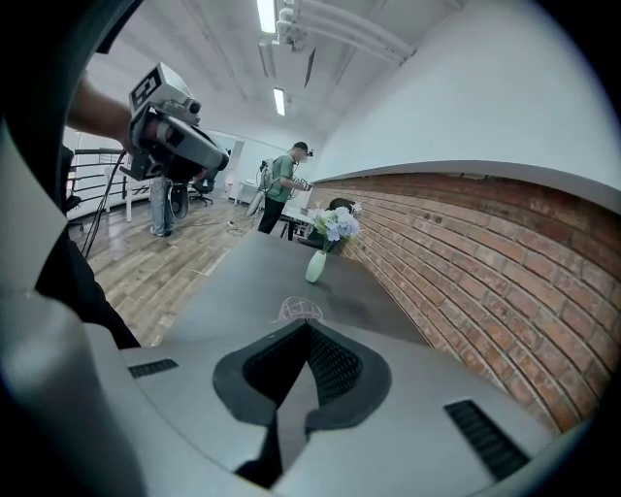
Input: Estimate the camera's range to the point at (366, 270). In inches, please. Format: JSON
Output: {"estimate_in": 36.7}
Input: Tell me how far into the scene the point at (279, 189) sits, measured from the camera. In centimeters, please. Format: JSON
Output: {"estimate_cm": 180.8}
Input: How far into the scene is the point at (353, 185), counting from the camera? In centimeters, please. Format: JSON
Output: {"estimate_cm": 158.2}
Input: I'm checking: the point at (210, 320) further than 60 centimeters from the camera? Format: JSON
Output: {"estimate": false}
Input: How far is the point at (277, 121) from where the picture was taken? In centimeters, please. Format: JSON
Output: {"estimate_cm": 360.0}
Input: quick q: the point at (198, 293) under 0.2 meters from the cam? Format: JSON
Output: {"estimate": false}
